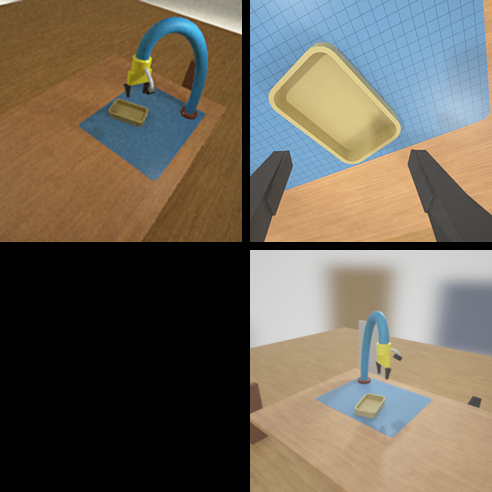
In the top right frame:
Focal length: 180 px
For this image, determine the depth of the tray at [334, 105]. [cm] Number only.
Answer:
28.8
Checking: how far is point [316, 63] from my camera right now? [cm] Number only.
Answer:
25.0
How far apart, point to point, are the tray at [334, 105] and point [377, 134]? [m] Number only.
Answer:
0.096
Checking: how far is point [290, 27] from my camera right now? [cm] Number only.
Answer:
22.6
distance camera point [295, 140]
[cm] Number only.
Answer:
32.0
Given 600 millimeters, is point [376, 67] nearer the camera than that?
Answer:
Yes.
